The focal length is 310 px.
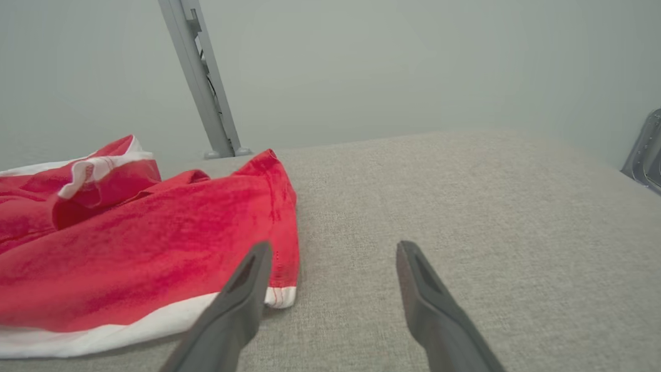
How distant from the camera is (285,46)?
1.944 feet

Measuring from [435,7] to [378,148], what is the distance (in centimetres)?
36.8

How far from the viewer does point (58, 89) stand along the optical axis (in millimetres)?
596

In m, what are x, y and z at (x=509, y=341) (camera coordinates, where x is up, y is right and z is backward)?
(-0.078, 0.090, -0.146)

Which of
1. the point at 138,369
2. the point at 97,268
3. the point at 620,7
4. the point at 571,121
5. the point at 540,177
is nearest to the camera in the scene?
the point at 138,369

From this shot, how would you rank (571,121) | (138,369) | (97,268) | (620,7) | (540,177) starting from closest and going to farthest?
(138,369) → (97,268) → (540,177) → (620,7) → (571,121)

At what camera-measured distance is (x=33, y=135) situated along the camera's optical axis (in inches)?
24.86

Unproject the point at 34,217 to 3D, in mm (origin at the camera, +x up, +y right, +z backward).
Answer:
(-21, -201, -201)

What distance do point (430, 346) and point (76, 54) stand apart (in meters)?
0.75

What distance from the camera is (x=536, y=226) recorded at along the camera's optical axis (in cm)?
21.8

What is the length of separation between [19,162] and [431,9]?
2.952 feet

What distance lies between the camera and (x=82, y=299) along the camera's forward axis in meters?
0.16

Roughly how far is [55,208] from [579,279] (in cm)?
31.7

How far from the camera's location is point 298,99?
2.095 feet

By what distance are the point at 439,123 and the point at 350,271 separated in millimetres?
569

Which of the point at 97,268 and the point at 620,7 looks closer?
the point at 97,268

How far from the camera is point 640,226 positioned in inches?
8.39

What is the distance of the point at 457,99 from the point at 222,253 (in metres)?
0.61

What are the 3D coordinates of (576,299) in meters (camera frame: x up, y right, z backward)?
(-0.063, 0.138, -0.164)

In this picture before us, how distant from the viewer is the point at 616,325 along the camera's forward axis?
5.89 inches

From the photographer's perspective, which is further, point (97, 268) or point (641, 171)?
point (641, 171)

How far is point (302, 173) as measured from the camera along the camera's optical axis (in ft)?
1.02
